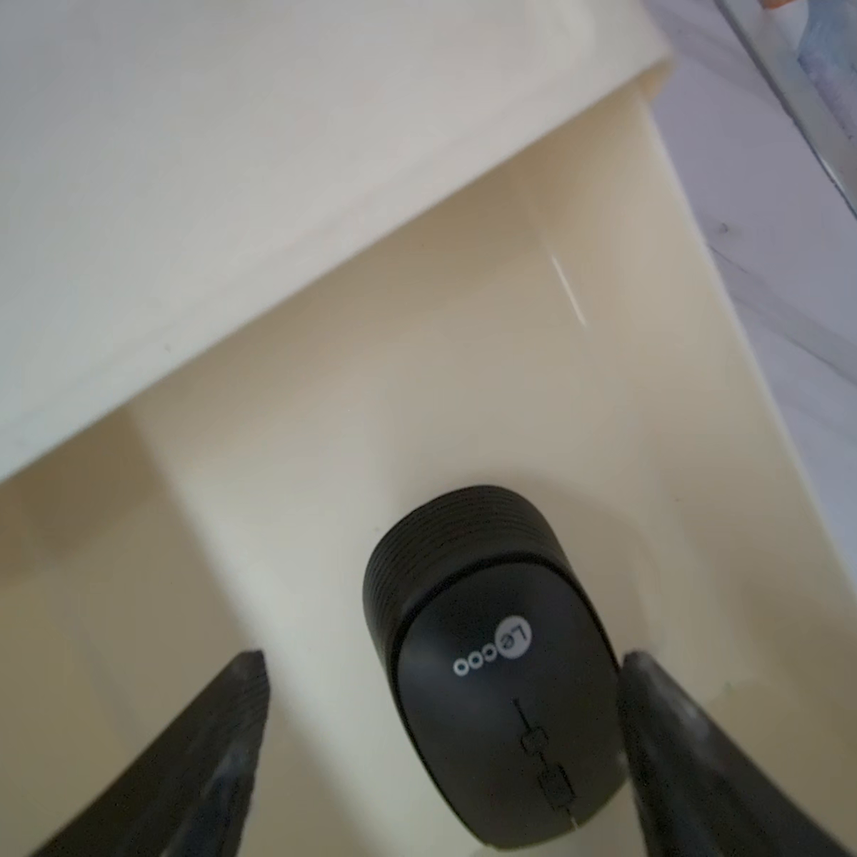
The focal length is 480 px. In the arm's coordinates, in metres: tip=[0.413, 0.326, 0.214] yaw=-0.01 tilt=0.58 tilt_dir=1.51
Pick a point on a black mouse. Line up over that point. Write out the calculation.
Black mouse: pixel (486, 629)
Where the gripper would land: (440, 647)
Error right in the picture ≈ 0.011 m
Error up in the picture ≈ 0.004 m
Picture right, in the arm's axes = (cos(yaw), sin(yaw)) = (cos(-0.01), sin(-0.01)) = (1.000, -0.010)
Picture up, in the arm's axes = (-sin(yaw), cos(yaw)) = (0.010, 1.000)
Move = error right × picture right + error up × picture up = 0.011 × (1.000, -0.010) + 0.004 × (0.010, 1.000) = (0.011, 0.004) m
New position = tip + move = (0.413, 0.326) + (0.011, 0.004) = (0.424, 0.330) m
Distance to move = √(0.011² + 0.004²) = 0.012 m
Lined up before the move (within 0.02 m)? 0.012 < 0.02, so yes
